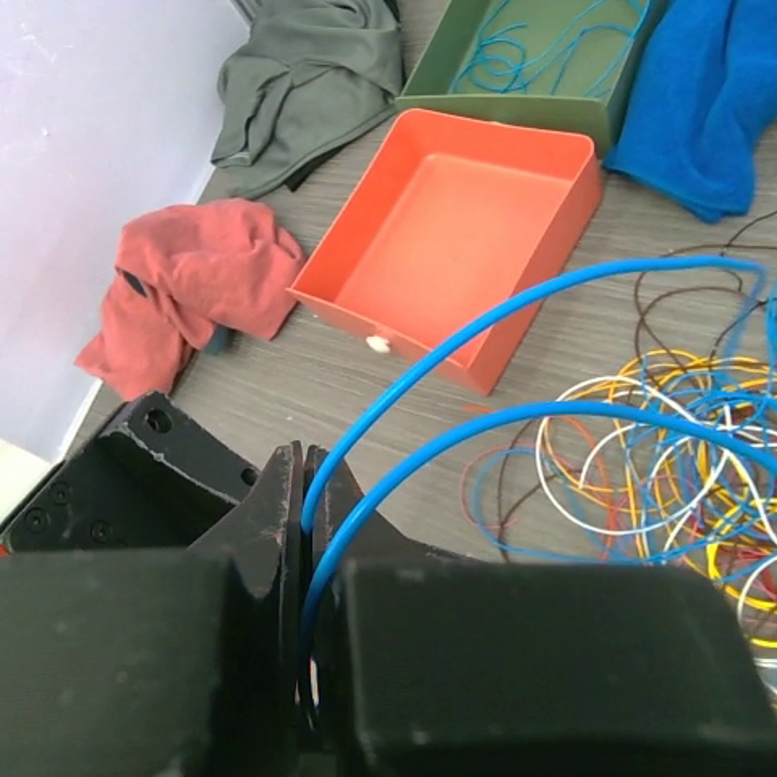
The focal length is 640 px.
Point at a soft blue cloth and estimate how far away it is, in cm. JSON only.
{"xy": [727, 63], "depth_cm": 42.6}
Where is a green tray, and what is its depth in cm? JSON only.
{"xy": [598, 117], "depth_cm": 46.6}
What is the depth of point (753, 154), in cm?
45.1
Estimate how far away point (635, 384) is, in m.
0.43
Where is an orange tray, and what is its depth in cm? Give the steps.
Location: (468, 211)
Opposite edges: (382, 349), (521, 127)
Apparent size = sqrt((521 - 382)^2 + (349 - 127)^2) = 262 px
Actual size: about 20.5 cm
Depth = focal length * actual size / apparent size = 640 * 20.5 / 262 = 50.1 cm
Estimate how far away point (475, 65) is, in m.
0.61
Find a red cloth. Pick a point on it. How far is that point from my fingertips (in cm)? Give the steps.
Where the fingertips would meet: at (312, 464), depth: about 14.9 cm
Red cloth: at (216, 263), depth: about 58.8 cm
Ahead = object depth - fingertip depth = 58.8 - 14.9 = 43.9 cm
Right of the fingertips: about -9.8 cm
Down from the fingertips: about -13.4 cm
Distance = sqrt(ahead^2 + right^2 + down^2) = sqrt(43.9^2 + (-9.8)^2 + (-13.4)^2) = 46.9 cm
